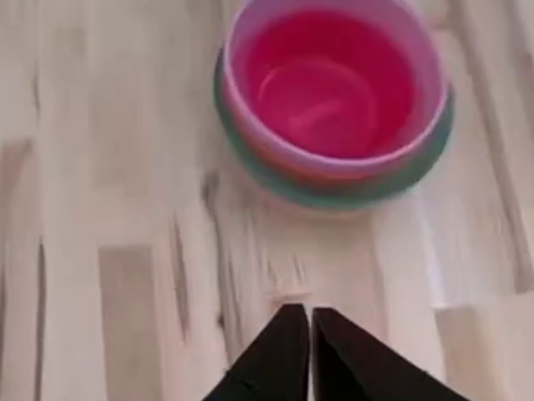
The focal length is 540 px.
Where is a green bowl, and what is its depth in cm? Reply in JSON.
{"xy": [343, 198], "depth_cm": 35.9}
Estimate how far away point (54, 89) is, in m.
0.47
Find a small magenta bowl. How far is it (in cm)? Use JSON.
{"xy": [335, 80], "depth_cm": 41.8}
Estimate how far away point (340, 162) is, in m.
0.33
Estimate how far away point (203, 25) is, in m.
0.49
